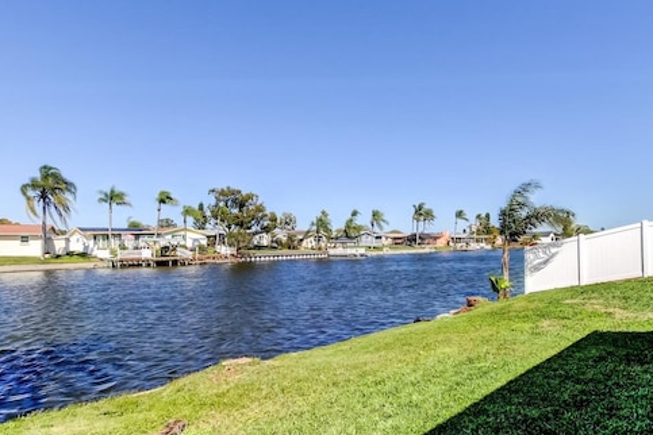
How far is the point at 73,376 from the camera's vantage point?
1110 cm

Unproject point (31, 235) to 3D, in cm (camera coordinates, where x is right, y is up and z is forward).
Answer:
(-3697, -235, 5343)

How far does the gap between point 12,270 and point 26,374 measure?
3776 centimetres

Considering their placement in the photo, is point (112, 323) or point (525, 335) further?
point (112, 323)

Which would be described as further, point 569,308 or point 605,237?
point 605,237

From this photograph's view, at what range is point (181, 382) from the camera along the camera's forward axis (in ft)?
27.7

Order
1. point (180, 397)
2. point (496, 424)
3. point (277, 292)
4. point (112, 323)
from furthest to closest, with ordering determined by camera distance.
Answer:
1. point (277, 292)
2. point (112, 323)
3. point (180, 397)
4. point (496, 424)

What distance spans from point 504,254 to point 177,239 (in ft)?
207

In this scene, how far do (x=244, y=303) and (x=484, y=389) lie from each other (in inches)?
810

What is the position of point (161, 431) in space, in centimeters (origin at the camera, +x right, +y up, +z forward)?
(-209, -272, 541)

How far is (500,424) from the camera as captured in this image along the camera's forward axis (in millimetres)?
4535

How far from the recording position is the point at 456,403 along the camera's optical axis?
532cm

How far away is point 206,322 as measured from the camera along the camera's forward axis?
1883 cm

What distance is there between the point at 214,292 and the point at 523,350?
25406mm

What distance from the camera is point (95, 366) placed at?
39.3 ft

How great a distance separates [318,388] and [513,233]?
543 inches

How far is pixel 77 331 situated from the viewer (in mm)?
17012

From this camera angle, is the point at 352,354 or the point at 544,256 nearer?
the point at 352,354

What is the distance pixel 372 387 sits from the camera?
6379 millimetres

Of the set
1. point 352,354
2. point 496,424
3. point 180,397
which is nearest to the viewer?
point 496,424

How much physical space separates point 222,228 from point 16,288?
149 ft

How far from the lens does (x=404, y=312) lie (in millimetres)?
20722

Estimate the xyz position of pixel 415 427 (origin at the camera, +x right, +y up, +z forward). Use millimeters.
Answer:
(978, -2323, 4782)
